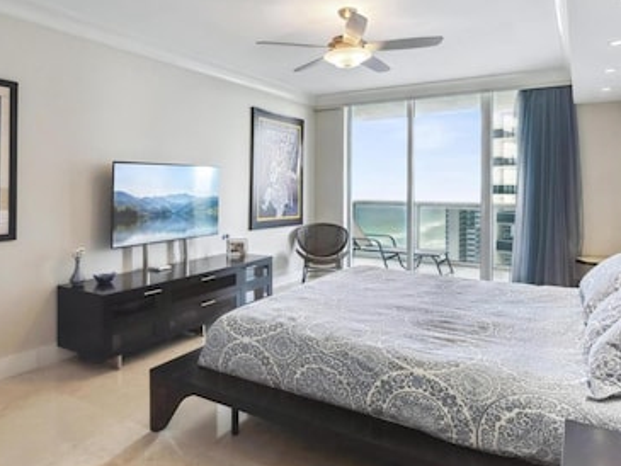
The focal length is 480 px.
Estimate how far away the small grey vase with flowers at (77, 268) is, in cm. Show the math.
Edge pixels: (77, 248), (76, 285)
Real size ≈ 28.0 cm
Size in pixels = √((77 − 76)² + (285 − 248)²) = 37 px
Depth = focal length × real size ÷ size in pixels = 480 × 28.0 ÷ 37 = 363.2 cm
